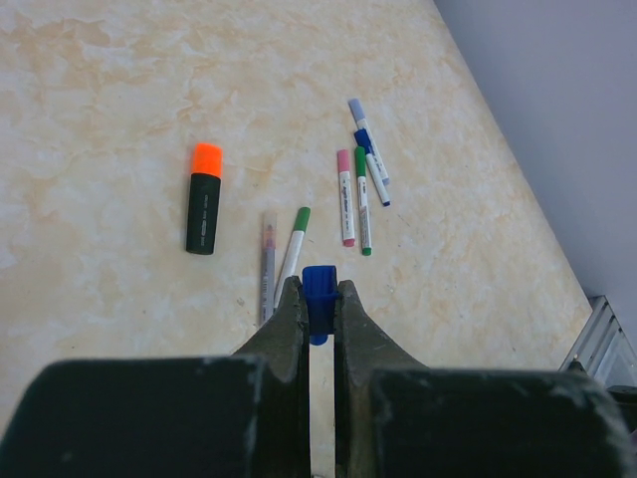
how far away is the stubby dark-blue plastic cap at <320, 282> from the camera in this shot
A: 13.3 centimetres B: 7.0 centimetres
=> A
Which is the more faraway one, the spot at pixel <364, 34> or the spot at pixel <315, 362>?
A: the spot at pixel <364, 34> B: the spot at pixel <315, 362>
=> A
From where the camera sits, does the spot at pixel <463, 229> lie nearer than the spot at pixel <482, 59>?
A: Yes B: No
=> A
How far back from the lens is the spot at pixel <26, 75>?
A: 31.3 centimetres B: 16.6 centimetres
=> A
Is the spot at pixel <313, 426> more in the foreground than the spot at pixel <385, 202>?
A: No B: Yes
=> B
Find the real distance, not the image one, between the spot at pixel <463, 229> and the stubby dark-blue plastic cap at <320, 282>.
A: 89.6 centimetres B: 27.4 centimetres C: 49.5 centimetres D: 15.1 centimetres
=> C
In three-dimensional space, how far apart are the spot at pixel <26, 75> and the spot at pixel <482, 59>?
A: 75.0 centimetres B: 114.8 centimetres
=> A
